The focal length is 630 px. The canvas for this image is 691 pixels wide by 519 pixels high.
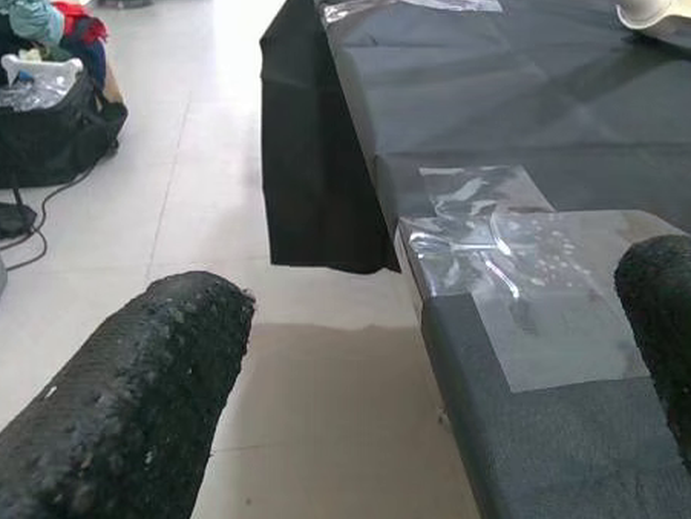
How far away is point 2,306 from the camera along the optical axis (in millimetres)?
1329

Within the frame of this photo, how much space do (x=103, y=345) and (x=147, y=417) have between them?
0.038 feet

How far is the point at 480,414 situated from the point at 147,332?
5.08 inches

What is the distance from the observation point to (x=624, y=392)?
0.617 ft

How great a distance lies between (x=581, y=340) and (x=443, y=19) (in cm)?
43.5

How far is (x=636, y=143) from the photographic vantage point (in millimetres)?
344

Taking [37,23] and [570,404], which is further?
[37,23]

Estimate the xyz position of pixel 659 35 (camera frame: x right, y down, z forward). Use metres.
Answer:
(0.275, -0.195, 0.522)

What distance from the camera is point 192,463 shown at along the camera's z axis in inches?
3.22

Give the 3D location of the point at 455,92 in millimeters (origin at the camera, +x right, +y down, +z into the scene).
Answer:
(73, -110, 406)

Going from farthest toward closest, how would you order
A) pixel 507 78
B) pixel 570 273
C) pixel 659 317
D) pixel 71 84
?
1. pixel 71 84
2. pixel 507 78
3. pixel 570 273
4. pixel 659 317

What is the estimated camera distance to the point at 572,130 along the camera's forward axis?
0.358 metres

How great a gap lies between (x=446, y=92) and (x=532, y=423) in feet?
0.905

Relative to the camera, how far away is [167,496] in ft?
0.246

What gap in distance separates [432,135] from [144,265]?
1195mm

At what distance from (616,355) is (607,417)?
0.092 ft

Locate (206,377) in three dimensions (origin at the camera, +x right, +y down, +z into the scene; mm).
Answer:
(-19, 16, 87)

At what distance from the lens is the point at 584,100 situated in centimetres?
39.9

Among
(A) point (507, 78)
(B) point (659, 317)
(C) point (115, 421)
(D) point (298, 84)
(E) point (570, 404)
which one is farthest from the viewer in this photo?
(D) point (298, 84)

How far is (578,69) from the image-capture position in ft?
1.477

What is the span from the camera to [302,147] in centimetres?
97.1

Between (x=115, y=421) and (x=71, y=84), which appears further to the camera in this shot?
(x=71, y=84)

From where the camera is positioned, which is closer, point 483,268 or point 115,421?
point 115,421
